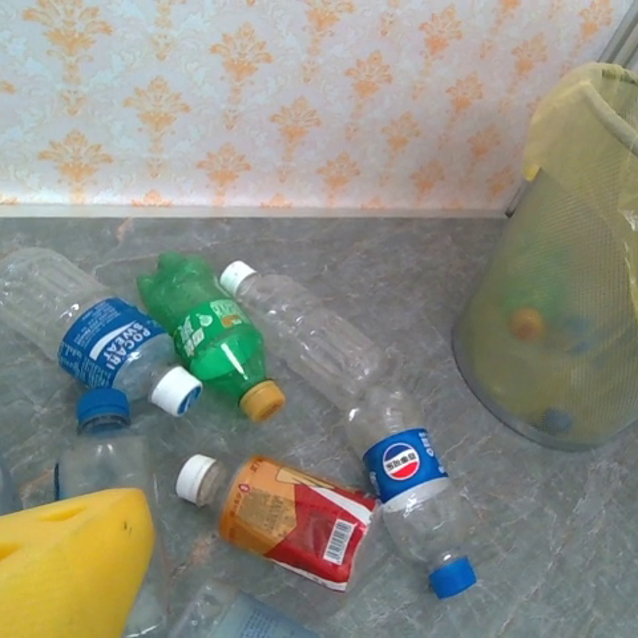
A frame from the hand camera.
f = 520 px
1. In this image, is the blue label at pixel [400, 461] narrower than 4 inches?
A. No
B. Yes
B. Yes
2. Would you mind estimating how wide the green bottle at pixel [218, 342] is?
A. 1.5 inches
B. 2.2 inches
B. 2.2 inches
